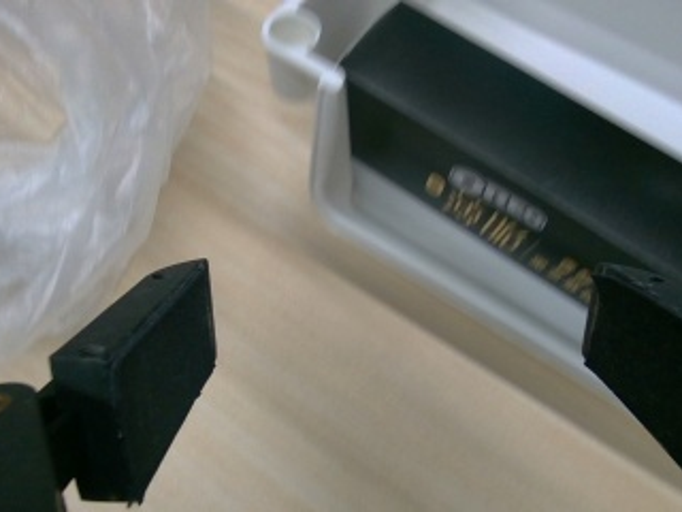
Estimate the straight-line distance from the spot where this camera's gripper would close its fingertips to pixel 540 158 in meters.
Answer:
0.090

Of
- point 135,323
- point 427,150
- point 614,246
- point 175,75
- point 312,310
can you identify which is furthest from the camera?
point 175,75

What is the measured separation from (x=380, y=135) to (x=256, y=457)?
13.6 cm

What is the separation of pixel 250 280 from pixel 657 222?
16.0 cm

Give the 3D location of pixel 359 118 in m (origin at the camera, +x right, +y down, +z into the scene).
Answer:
(0.008, -0.056, 0.188)

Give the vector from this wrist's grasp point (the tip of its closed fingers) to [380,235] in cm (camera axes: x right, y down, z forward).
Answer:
(0.5, -1.6, 10.0)

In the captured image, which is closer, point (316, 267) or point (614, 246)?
point (614, 246)

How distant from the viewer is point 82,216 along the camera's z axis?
211mm

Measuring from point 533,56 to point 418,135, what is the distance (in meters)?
0.132

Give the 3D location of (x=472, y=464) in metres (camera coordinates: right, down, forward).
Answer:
(0.052, 0.083, 0.182)

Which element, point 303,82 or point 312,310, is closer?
point 303,82

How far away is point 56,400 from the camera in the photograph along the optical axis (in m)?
0.064

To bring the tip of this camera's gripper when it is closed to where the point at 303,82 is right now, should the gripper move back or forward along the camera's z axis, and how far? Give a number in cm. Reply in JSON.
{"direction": "forward", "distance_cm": 4.7}

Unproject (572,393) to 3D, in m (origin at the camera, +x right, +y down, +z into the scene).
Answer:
(0.099, 0.059, 0.193)

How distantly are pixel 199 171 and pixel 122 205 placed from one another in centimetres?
3.8

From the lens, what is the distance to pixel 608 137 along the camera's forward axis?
0.169 metres

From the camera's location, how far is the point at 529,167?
6.47 inches

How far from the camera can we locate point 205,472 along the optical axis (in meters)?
0.177

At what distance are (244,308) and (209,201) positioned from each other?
5.5 cm

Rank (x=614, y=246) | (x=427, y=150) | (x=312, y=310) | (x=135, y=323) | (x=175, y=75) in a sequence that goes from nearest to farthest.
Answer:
(x=135, y=323) → (x=614, y=246) → (x=427, y=150) → (x=312, y=310) → (x=175, y=75)

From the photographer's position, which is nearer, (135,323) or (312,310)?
(135,323)

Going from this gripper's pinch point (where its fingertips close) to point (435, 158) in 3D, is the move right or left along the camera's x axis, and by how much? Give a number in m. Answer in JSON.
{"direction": "right", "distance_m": 0.024}

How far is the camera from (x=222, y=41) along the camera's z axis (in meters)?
0.255

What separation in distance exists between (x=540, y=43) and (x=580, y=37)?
24mm

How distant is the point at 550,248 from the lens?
0.178 metres

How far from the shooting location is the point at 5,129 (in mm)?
226

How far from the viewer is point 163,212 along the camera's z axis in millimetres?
216
